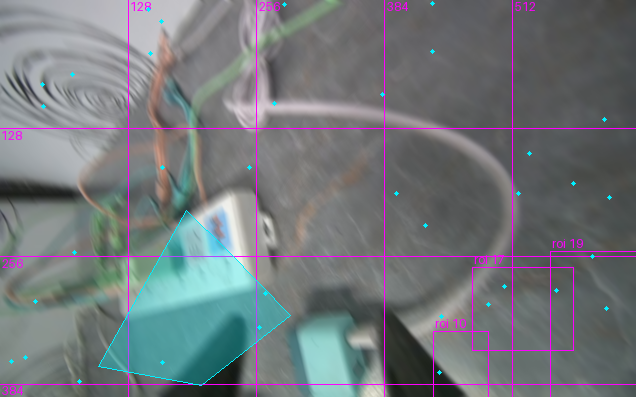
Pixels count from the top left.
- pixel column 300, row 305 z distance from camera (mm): 185
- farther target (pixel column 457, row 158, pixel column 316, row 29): pixel column 316, row 29
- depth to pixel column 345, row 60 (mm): 165
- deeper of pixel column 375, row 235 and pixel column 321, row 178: pixel column 321, row 178
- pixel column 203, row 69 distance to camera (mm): 275
